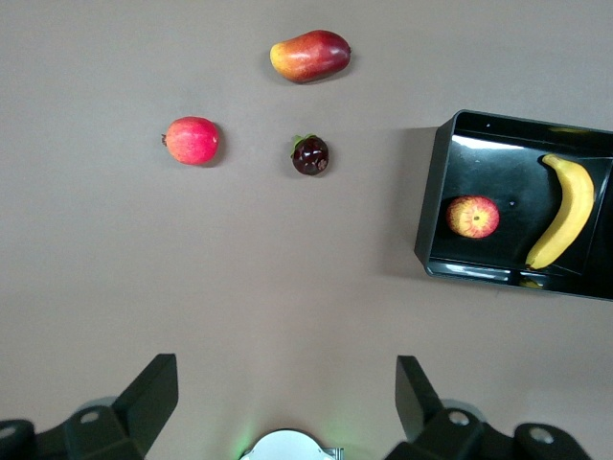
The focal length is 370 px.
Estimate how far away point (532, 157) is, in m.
0.62
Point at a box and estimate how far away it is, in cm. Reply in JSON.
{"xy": [486, 153], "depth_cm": 61.9}
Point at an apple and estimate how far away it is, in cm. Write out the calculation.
Pixel: (473, 216)
Edges: (446, 217), (499, 217)
Size in the image = 499 - 446 = 53 px
Physical size: about 7.7 cm
Distance from the camera = focal length * physical size / size in the image = 370 * 7.7 / 53 = 53.8 cm
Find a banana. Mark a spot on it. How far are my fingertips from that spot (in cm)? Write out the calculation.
Where the fingertips would meet: at (286, 374), depth: about 16.4 cm
Banana: at (571, 218), depth: about 58.9 cm
Forward = object depth - fingertip depth = 58.9 - 16.4 = 42.5 cm
Right of the fingertips: about 42.9 cm
Down from the fingertips: about -8.8 cm
Distance = sqrt(forward^2 + right^2 + down^2) = sqrt(42.5^2 + 42.9^2 + (-8.8)^2) = 61.0 cm
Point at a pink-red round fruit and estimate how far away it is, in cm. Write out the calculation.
Pixel: (190, 138)
Edges: (163, 140), (217, 140)
Size in the image = 217 - 163 = 54 px
Physical size: about 8.2 cm
Distance from the camera = focal length * physical size / size in the image = 370 * 8.2 / 54 = 56.2 cm
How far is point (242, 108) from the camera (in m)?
0.61
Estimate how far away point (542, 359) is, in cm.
67.9
